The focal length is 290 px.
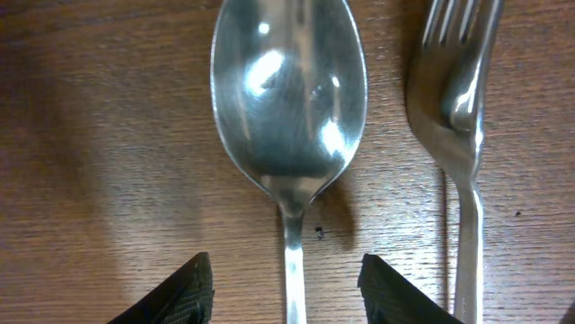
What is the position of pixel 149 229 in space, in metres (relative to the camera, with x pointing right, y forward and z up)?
(-0.050, 0.107, -0.025)

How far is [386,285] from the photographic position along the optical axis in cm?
7.1

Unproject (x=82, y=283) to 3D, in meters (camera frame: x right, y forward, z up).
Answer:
(-0.082, 0.117, -0.050)

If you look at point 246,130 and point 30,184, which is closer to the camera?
point 246,130

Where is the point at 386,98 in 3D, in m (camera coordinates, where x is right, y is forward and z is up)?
(0.030, 0.087, 0.019)

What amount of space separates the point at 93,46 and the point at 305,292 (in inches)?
4.33

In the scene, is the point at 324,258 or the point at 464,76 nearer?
the point at 464,76

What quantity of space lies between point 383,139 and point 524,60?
0.044m

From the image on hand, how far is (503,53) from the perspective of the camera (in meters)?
0.081

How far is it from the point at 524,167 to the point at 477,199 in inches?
0.66

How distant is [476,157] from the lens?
0.090m

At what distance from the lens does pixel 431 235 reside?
10.2 centimetres

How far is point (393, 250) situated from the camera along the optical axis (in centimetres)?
10.5

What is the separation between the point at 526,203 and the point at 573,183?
1.4 centimetres

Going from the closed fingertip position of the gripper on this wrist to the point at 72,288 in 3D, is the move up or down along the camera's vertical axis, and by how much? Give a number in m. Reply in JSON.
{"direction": "down", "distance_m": 0.017}

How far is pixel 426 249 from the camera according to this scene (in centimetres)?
10.4

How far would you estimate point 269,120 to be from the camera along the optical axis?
0.268ft

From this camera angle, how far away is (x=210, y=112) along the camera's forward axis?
0.091m

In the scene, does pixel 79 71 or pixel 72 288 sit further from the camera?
pixel 72 288

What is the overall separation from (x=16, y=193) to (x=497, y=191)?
167mm

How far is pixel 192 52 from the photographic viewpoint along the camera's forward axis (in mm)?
85

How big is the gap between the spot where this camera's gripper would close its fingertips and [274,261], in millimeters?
15

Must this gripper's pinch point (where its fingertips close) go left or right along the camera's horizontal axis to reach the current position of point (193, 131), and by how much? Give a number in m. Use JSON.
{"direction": "left", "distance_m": 0.029}

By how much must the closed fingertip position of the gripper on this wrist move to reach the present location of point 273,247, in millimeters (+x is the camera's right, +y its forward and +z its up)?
(-4, 12, 3)

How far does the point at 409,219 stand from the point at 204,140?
74 mm
